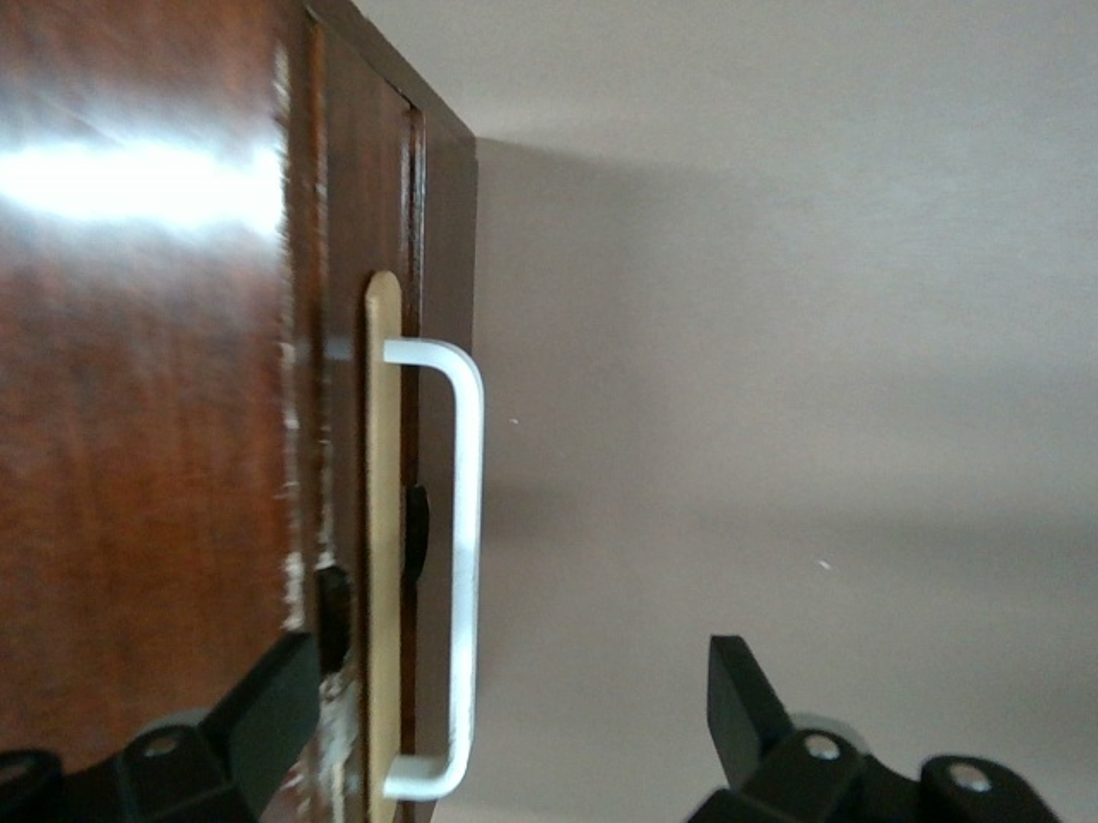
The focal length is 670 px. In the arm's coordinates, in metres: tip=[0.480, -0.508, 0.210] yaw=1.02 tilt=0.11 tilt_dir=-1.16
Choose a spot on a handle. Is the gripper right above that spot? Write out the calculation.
Handle: at (460, 566)
Spot straight below the gripper: (561, 459)
Offset right in the picture ~ -0.025 m
Offset up in the picture ~ 0.002 m
Picture right, in the arm's axes = (cos(yaw), sin(yaw)) = (cos(1.02), sin(1.02)) = (0.523, 0.852)
Picture up, in the arm's axes = (-sin(yaw), cos(yaw)) = (-0.852, 0.523)
Move = offset right * picture right + offset up * picture up = -0.025 * (0.523, 0.852) + 0.002 * (-0.852, 0.523) = (-0.015, -0.020) m
Goal = tip + move = (0.480, -0.508) + (-0.015, -0.020) = (0.465, -0.528) m
Length of the move = sqrt((-0.015)**2 + (-0.020)**2) = 0.025 m
Lined up (within 0.02 m)? 0.025 >= 0.02, so no
